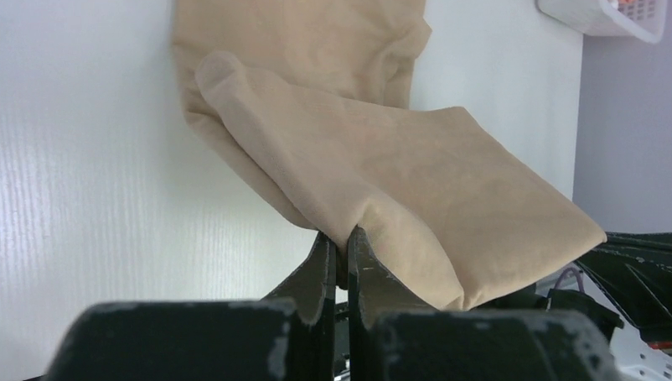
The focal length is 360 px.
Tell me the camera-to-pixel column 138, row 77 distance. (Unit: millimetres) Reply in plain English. Estimated at 271 mm.
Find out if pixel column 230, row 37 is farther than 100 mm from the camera yes
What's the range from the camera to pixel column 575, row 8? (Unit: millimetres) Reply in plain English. It's 512 mm away.
